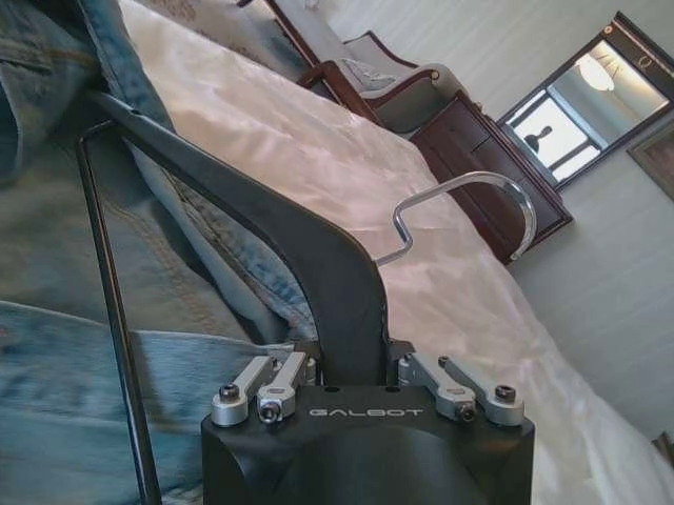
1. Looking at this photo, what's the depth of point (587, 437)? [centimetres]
Maybe 93.2 centimetres.
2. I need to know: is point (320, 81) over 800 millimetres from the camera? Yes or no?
Yes.
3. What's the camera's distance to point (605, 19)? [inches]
Approximately 109.0 inches.
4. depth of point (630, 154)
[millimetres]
Estimated at 2745 millimetres.
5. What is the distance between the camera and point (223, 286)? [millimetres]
The depth is 365 millimetres.
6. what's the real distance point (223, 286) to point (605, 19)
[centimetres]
I get 349.5 centimetres.
